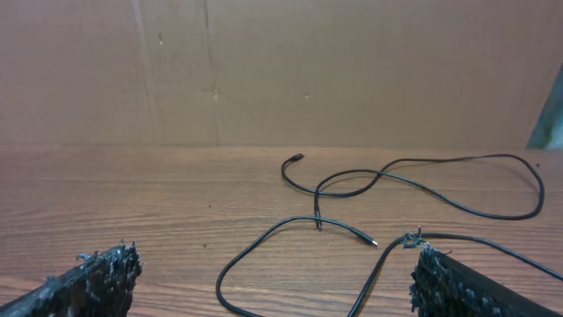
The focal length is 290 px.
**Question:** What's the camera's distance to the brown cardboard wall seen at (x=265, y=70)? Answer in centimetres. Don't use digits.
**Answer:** fifty-eight centimetres

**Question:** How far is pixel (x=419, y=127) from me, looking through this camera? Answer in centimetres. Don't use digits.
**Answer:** sixty centimetres

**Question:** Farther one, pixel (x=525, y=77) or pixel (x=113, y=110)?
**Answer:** pixel (x=113, y=110)

